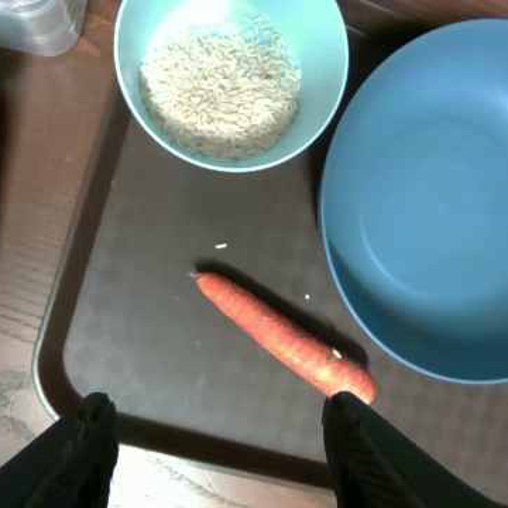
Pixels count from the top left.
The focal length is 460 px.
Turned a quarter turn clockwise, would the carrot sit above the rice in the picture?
no

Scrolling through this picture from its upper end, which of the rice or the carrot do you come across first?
the rice

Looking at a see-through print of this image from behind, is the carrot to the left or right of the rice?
left

